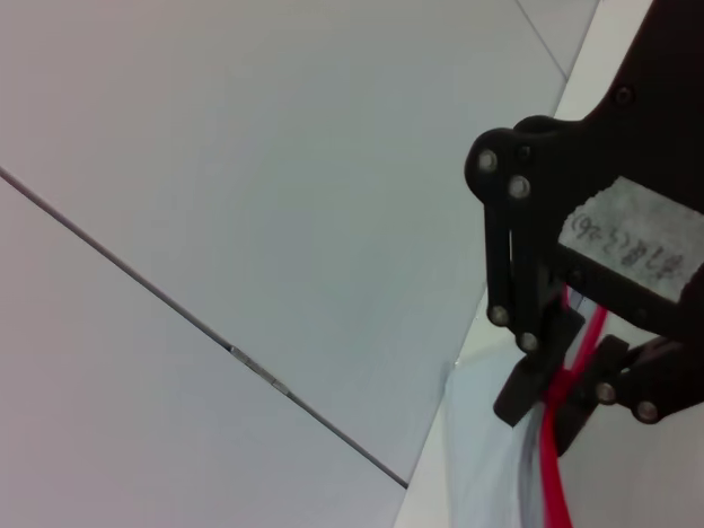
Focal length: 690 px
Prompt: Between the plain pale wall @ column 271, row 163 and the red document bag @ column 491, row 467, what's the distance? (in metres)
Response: The distance is about 0.220 metres.

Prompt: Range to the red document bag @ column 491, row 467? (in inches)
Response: It's 16.1 inches away.

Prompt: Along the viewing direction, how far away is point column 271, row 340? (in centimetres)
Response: Depth: 38.0 centimetres.

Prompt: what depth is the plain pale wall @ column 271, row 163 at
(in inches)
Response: Its depth is about 15.2 inches.

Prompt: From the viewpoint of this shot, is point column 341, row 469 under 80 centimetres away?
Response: Yes.

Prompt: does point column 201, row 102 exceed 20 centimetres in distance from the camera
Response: Yes.

